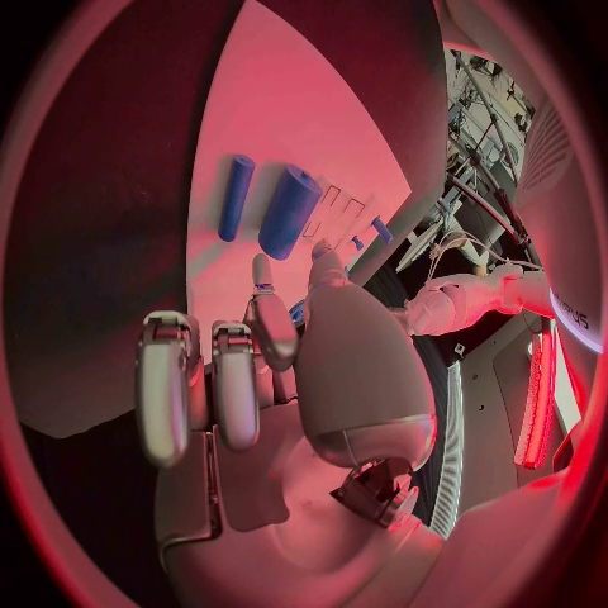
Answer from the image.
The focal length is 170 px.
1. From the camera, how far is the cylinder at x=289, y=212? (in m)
about 0.119 m
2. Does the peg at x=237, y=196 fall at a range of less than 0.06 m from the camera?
no
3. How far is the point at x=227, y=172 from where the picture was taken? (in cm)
about 9.4 cm
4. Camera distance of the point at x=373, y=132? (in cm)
about 12.9 cm
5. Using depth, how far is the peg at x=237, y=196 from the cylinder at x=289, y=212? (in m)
about 0.039 m
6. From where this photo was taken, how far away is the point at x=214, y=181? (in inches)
about 3.6 in
